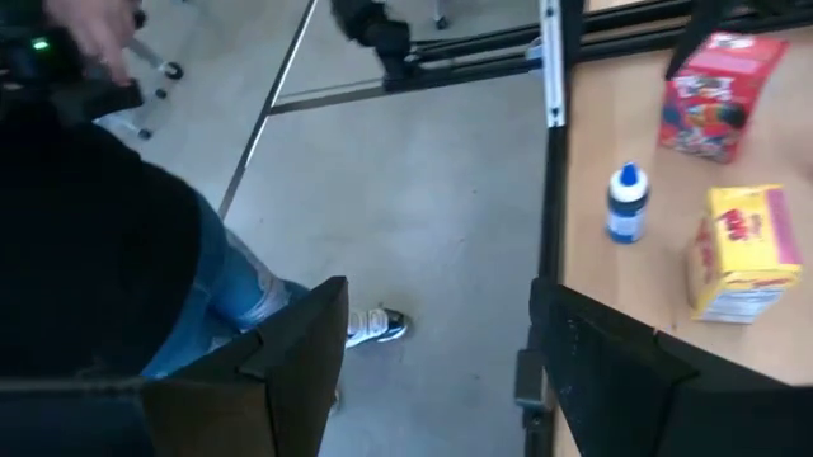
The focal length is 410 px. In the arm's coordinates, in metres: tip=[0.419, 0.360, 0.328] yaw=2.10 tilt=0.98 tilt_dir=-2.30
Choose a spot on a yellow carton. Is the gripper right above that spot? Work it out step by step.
Yellow carton: at (743, 253)
Where the gripper would land: (575, 424)
Gap right in the image ≈ 0.135 m
Gap up in the image ≈ 0.084 m
Image right, in the arm's axes = (cos(yaw), sin(yaw)) = (cos(2.10), sin(2.10)) = (-0.505, 0.863)
Image up, in the arm's axes = (-sin(yaw), cos(yaw)) = (-0.863, -0.505)
Move = gap right * image right + gap up * image up = 0.135 * (-0.505, 0.863) + 0.084 * (-0.863, -0.505) = (-0.141, 0.074) m
Target = tip + move = (0.419, 0.360) + (-0.141, 0.074) = (0.278, 0.434) m
Length of the move = sqrt((-0.141)^2 + 0.074^2) = 0.159 m
Lined up (within 0.02 m)? 0.159 >= 0.02, so no
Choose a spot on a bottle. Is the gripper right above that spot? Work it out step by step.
Bottle: at (628, 192)
Where the gripper would land: (575, 424)
Gap right in the image ≈ 0.087 m
Gap up in the image ≈ 0.168 m
Image right, in the arm's axes = (cos(yaw), sin(yaw)) = (cos(2.10), sin(2.10)) = (-0.505, 0.863)
Image up, in the arm's axes = (-sin(yaw), cos(yaw)) = (-0.863, -0.505)
Move = gap right * image right + gap up * image up = 0.087 * (-0.505, 0.863) + 0.168 * (-0.863, -0.505) = (-0.189, -0.010) m
Target = tip + move = (0.419, 0.360) + (-0.189, -0.010) = (0.230, 0.350) m
Length of the move = sqrt((-0.189)^2 + (-0.010)^2) = 0.189 m
Lined up (within 0.02 m)? 0.189 >= 0.02, so no
